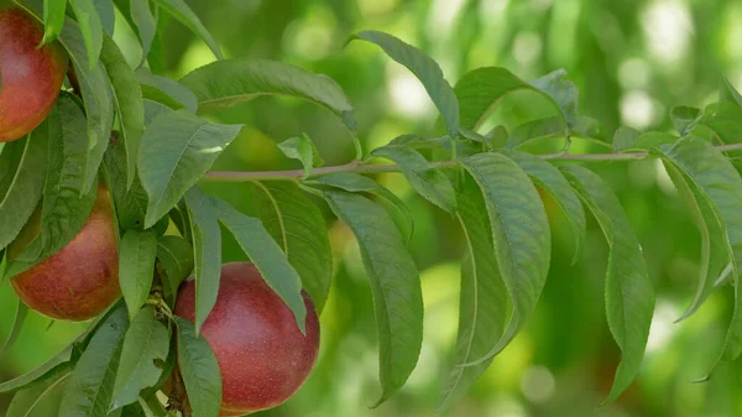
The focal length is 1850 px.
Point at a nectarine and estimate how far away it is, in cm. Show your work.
Pixel: (73, 269)
Endpoints: (37, 311), (113, 213)
Size in the image = sqrt((113 - 37)**2 + (311 - 213)**2) = 124 px
Real size ~ 5.7 cm
Distance from the camera = focal length * real size / size in the image = 1850 * 5.7 / 124 = 85.0 cm
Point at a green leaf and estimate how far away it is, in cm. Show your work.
Pixel: (620, 275)
Endpoints: (595, 173), (635, 376)
Size in the image = sqrt((635 - 595)**2 + (376 - 173)**2) = 207 px
Real size ~ 9.8 cm
Distance from the camera = focal length * real size / size in the image = 1850 * 9.8 / 207 = 87.6 cm
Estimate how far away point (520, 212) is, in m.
0.820
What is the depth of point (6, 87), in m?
0.782
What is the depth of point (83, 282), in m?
0.852
